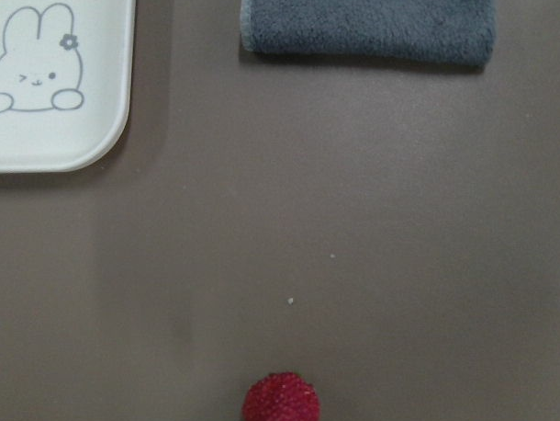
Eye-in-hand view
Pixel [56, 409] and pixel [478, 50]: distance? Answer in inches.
10.5in
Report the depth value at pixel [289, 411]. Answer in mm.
166mm
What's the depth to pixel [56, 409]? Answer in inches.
8.1in
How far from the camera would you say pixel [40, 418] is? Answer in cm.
20.6cm
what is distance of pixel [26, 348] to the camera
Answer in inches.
8.3in
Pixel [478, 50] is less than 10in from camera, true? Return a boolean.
true
